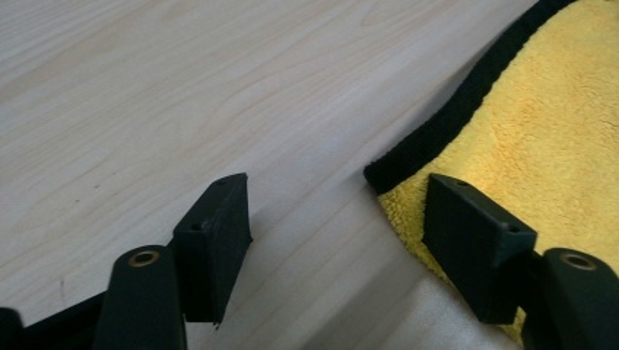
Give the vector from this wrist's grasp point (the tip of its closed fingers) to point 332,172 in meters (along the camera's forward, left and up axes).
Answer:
(0.007, 0.001, 0.008)

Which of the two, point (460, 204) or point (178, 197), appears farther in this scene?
point (178, 197)

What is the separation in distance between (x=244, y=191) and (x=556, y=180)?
0.096 metres

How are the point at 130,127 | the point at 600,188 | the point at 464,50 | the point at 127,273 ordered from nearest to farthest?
the point at 127,273, the point at 600,188, the point at 130,127, the point at 464,50

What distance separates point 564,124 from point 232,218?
0.385ft

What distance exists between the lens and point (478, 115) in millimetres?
109

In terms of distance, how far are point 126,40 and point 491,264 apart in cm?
17.5

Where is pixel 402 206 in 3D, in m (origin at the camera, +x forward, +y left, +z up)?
(0.094, -0.028, -0.009)

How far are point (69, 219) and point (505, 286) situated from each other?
13.5cm

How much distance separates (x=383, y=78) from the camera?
143mm

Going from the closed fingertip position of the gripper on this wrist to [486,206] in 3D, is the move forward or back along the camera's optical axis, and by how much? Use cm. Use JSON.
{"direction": "back", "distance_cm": 4.0}

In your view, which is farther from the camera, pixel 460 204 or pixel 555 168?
pixel 555 168

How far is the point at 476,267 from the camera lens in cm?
7.2

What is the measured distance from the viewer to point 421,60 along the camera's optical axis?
14.8cm

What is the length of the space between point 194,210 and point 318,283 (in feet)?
0.163

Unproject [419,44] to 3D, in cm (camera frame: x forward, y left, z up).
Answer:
(15.3, -5.3, 6.4)

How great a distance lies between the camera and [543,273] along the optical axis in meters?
0.063

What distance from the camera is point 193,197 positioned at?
0.116m

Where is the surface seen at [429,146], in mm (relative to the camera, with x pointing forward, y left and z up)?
(97, -37, 9)

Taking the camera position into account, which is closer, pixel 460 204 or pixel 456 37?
pixel 460 204

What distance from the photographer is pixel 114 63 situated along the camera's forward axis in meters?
0.145

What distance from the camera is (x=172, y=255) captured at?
6.6 centimetres

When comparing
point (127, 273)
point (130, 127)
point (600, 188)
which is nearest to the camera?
point (127, 273)

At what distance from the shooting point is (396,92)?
139mm

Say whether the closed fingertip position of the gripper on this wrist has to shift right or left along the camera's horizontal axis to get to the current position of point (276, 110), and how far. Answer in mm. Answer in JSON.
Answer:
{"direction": "left", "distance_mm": 23}

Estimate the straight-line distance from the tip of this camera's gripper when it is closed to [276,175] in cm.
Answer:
2.4

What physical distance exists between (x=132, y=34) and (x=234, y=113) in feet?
0.240
